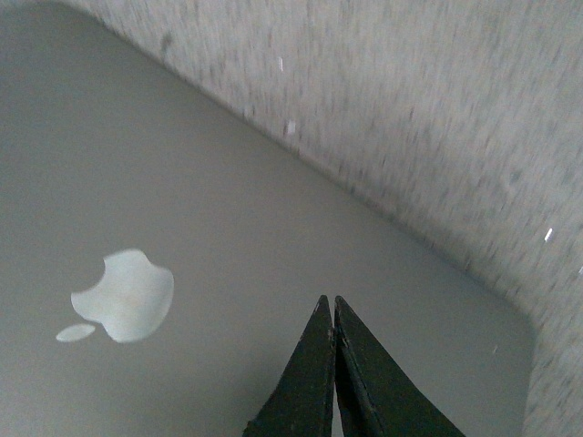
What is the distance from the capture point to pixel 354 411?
0.074m

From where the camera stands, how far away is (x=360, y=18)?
0.193m

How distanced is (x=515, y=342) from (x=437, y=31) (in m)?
0.165

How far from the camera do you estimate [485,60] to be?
19.2 centimetres

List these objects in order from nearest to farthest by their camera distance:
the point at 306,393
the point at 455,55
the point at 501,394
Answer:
the point at 306,393 < the point at 501,394 < the point at 455,55

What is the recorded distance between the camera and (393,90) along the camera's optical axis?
0.190 meters

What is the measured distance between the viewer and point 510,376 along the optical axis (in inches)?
6.78

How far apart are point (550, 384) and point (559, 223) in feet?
0.261

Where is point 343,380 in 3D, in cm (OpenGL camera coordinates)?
(1.2, -3.5, -8.1)

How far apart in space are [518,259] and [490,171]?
0.047 m

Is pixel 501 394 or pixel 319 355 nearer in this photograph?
pixel 319 355

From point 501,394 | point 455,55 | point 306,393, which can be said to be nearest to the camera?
point 306,393

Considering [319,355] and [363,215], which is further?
[363,215]

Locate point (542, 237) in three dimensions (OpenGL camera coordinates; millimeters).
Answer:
(128, -7, -183)

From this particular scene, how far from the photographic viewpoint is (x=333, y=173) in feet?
0.609

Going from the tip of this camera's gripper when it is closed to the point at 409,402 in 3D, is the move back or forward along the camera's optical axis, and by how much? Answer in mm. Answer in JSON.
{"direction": "back", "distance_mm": 37}

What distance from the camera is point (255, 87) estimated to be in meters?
0.190

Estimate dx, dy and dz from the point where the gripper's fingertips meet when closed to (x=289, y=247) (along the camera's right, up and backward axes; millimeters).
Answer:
(-9, 11, -71)

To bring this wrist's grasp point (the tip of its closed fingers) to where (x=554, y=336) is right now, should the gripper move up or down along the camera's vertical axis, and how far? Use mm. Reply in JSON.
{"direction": "down", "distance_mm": 34}

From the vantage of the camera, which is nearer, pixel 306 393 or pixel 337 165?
pixel 306 393

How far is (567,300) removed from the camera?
0.590 feet

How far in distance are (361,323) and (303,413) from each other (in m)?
0.030

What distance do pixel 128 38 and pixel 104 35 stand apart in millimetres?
13

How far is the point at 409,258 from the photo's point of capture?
17.9 centimetres

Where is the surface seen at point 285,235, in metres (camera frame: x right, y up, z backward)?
(-0.003, -0.006, -0.173)

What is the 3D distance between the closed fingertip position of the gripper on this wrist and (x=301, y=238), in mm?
75

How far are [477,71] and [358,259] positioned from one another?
0.120 m
